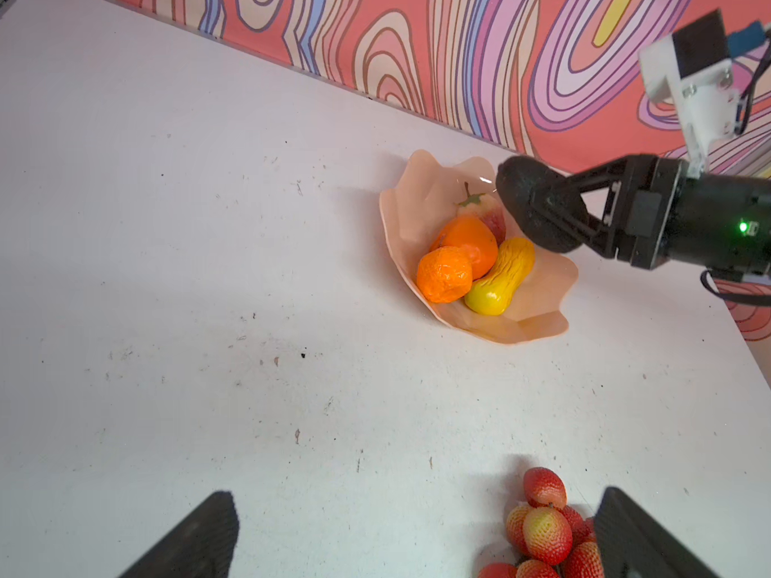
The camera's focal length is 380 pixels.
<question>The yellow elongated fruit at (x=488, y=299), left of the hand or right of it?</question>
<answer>That's right.</answer>
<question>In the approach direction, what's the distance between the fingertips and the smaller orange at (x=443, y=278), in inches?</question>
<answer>Still 11.1 in.</answer>
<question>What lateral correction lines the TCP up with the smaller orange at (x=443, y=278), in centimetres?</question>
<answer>My estimate is 3.6 cm right.</answer>
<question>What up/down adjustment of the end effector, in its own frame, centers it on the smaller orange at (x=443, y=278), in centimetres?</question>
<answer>It's 6.3 cm down.</answer>
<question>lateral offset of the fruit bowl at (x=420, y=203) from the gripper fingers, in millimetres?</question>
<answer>Looks like 18 mm right.</answer>
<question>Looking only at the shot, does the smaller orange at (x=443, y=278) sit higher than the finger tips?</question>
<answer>Yes.</answer>
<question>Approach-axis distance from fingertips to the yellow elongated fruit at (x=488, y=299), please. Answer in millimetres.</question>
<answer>I'd say 311 mm.</answer>
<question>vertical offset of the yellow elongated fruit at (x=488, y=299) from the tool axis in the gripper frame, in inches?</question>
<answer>Shift 3.9 in down.</answer>
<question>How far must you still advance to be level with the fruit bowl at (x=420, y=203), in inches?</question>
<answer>Around 15.8 in to go.</answer>
